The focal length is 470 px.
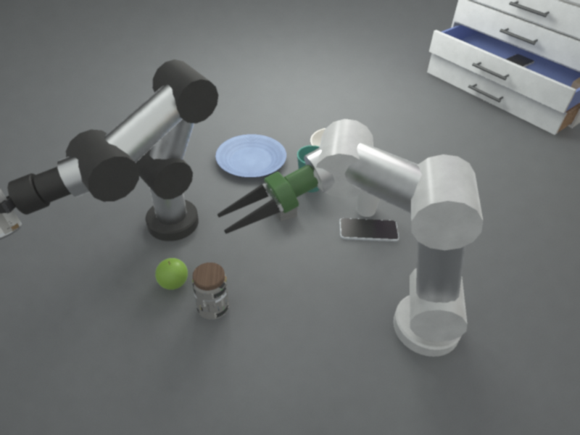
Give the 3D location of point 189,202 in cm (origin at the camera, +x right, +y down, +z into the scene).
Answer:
(-26.7, -3.9, 124.9)

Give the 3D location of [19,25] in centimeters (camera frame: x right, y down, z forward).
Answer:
(-120.3, -85.5, 208.9)

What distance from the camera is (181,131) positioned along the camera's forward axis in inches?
40.86

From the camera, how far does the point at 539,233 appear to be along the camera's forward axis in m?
1.257

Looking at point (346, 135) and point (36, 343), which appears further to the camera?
point (36, 343)

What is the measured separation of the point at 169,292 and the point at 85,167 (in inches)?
13.98

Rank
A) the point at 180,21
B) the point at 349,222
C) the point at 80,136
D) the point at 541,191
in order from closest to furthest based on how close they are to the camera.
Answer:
the point at 80,136 < the point at 349,222 < the point at 541,191 < the point at 180,21

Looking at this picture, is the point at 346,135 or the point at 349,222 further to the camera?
the point at 349,222

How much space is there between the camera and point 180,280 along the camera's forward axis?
3.468 feet

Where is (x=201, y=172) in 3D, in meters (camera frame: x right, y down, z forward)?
(-0.264, -0.134, 1.396)

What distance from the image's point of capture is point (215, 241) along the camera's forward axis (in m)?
1.201

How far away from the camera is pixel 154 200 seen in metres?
1.145

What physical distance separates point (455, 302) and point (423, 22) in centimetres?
176.5

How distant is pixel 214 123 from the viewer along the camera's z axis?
158.1 cm

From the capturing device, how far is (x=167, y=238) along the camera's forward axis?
118.2cm

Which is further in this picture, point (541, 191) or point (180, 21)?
point (180, 21)

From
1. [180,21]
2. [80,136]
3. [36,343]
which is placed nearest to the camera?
[80,136]

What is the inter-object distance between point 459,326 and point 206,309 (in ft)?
1.686

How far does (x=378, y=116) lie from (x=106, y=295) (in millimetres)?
1069

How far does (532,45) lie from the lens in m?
1.601

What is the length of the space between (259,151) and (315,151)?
0.572 m

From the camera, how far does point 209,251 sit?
1174mm

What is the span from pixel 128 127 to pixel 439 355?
785mm
